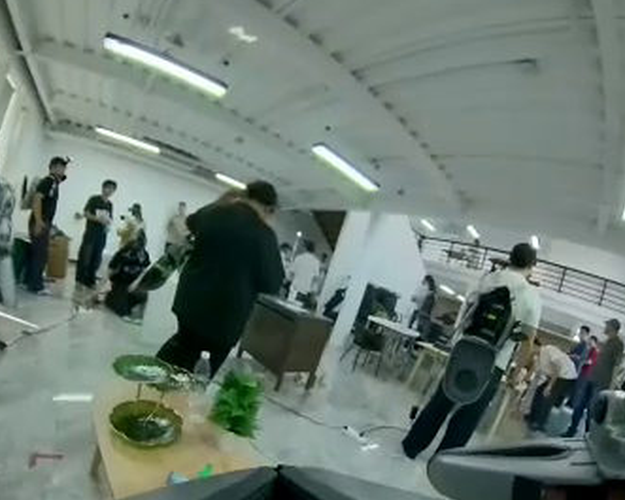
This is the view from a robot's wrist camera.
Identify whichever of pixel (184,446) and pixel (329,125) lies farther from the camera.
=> Pixel (329,125) is further away.
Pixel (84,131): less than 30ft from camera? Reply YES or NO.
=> YES
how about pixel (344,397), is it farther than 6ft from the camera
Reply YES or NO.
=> YES
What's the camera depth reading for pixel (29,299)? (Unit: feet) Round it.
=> Roughly 8ft from the viewpoint.
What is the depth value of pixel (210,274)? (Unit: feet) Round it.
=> Pixel (210,274) sits about 4ft away.
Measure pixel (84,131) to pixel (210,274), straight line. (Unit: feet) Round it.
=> About 18ft.
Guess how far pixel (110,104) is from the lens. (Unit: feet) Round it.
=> Roughly 13ft.
